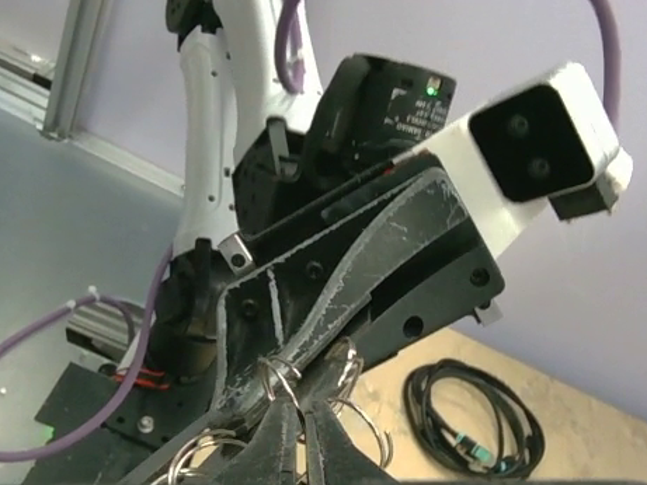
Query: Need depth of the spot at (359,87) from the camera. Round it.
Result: Approx. 31 centimeters.
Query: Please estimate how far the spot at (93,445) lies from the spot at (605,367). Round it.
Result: Approx. 71 centimeters.
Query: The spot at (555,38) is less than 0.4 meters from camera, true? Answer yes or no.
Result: No.
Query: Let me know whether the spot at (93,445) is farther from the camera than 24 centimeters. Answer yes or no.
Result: Yes.
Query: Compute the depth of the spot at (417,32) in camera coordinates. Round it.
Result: Approx. 66 centimeters.
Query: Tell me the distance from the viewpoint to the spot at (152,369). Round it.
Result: Approx. 54 centimeters.
